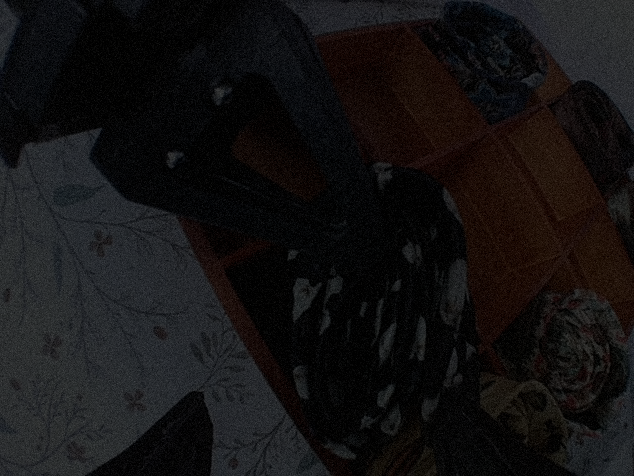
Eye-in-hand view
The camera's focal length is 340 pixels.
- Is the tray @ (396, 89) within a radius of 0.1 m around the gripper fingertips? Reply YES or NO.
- NO
